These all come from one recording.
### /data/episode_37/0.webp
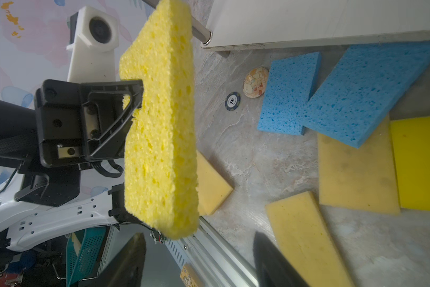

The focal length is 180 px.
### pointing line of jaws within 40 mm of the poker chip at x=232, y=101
No.

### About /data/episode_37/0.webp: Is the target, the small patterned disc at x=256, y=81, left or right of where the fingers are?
Right.

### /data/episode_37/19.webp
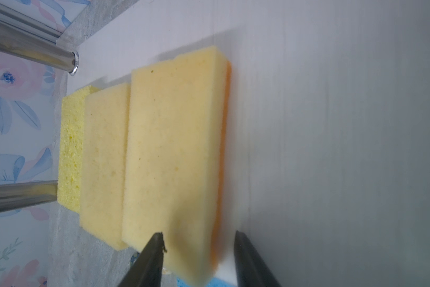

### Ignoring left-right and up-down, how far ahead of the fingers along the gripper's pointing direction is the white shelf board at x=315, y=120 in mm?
13 mm.

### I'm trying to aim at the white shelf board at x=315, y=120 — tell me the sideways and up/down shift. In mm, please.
Right 54 mm, up 60 mm.

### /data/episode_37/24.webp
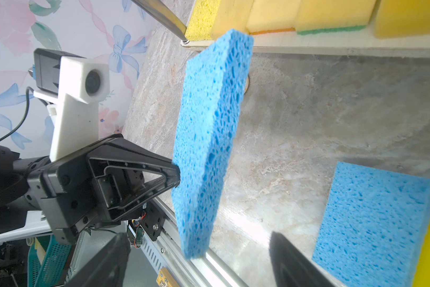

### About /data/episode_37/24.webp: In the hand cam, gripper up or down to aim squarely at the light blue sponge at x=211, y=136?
Up.

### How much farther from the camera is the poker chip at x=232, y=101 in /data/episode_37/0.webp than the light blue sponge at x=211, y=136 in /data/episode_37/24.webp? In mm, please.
280 mm.

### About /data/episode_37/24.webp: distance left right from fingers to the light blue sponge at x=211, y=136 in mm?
Right 9 mm.

